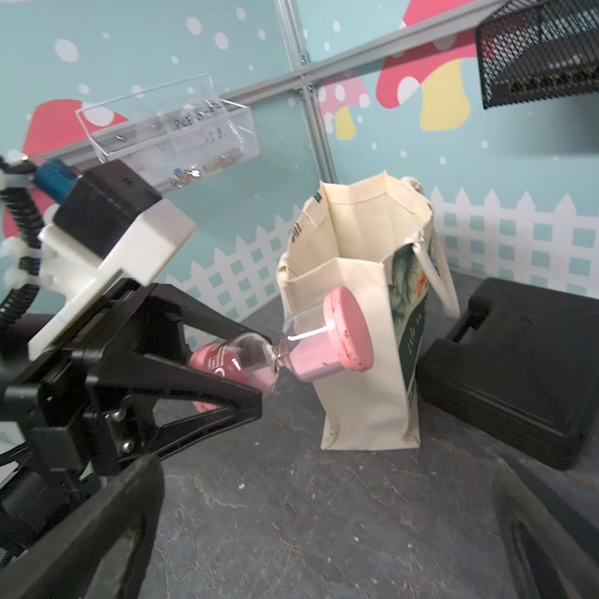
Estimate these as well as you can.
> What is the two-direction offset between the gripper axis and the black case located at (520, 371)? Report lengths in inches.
Right by 9.1 in, down by 7.0 in.
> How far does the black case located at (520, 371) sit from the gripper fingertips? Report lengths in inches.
15.5 in.
